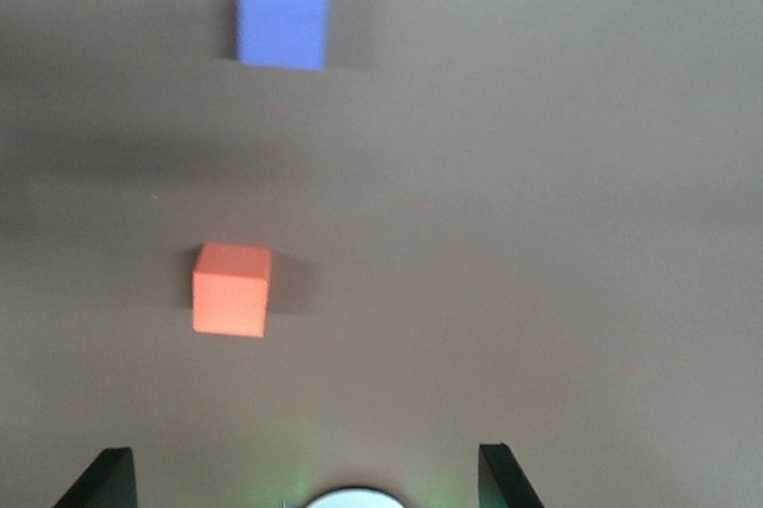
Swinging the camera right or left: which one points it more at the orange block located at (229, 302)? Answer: Left.
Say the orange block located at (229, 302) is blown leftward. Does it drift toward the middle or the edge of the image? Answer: The edge.
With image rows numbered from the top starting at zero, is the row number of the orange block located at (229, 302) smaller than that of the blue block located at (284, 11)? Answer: No.
